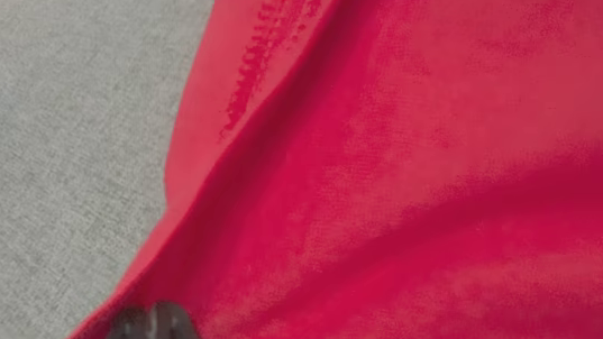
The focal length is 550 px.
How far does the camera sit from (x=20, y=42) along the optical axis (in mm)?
196

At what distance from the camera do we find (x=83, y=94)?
0.160 metres

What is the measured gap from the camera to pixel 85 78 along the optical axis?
0.166m

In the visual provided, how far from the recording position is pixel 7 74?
0.603 ft

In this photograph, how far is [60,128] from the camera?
0.501 feet

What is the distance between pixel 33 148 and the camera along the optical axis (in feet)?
0.491

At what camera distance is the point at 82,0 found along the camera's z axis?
0.200 metres

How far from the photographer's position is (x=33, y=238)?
12.5 centimetres
